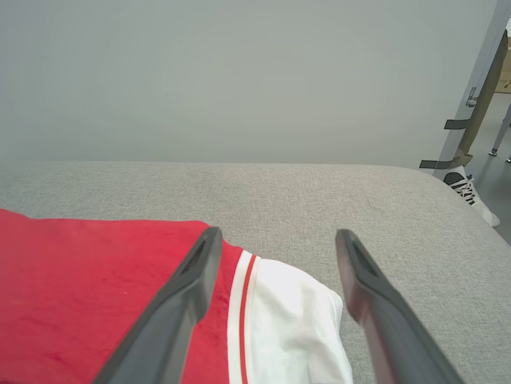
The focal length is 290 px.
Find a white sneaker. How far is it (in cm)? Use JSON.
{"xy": [463, 182], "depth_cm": 79.6}
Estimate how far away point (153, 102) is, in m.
0.602
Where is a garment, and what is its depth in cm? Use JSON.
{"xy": [65, 271], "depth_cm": 22.8}
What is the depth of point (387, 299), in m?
0.075
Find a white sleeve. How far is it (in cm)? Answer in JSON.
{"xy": [296, 356], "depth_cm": 20.7}
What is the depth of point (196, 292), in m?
0.080
